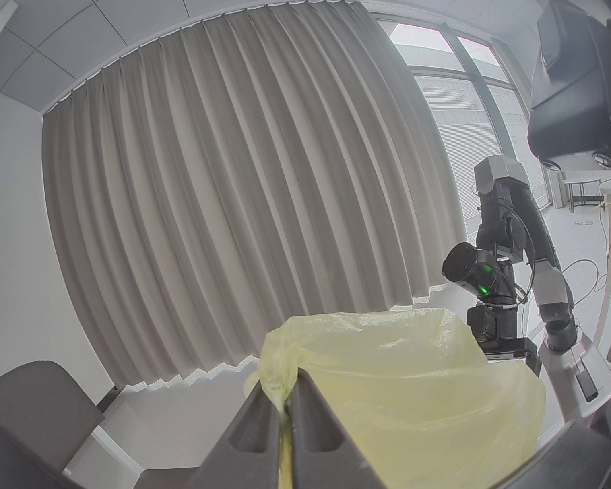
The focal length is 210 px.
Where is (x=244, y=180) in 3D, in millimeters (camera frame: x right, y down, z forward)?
(-393, -427, 1313)

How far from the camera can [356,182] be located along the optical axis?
141.3 centimetres

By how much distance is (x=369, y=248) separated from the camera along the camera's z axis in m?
1.442

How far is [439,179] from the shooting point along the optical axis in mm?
1514

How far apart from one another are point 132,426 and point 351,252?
198.3 centimetres

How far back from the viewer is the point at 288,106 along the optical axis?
1313 mm

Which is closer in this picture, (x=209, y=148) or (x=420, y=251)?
(x=209, y=148)

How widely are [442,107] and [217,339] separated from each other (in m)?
2.562

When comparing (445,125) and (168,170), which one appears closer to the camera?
(168,170)

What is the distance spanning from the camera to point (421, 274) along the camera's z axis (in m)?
1.507

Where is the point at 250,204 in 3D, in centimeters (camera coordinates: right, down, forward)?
(-35.8, -26.5, 133.0)

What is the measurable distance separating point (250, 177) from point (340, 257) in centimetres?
80.0

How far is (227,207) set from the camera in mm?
1326

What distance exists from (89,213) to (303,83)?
6.268ft

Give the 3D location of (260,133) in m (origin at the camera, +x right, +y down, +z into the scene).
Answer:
(-0.287, -0.762, 1.310)

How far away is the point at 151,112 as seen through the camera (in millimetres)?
1138

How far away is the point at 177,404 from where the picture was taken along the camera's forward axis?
1.020m

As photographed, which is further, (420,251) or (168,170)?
(420,251)

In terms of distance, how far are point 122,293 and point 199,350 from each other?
72.4 centimetres

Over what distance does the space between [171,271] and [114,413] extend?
1.298 m

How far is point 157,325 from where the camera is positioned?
121.5cm
